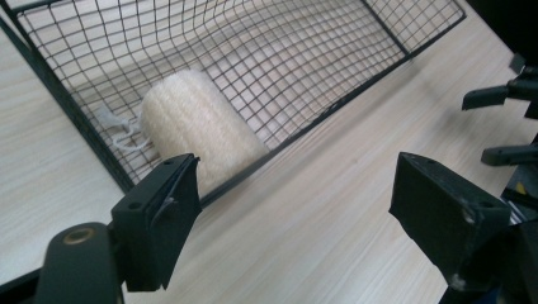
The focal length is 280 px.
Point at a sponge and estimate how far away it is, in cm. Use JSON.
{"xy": [190, 122], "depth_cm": 17.2}
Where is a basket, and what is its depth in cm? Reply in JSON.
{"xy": [292, 55], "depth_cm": 30.0}
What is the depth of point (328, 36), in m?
0.327
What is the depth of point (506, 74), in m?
0.428
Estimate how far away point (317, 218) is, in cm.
24.8
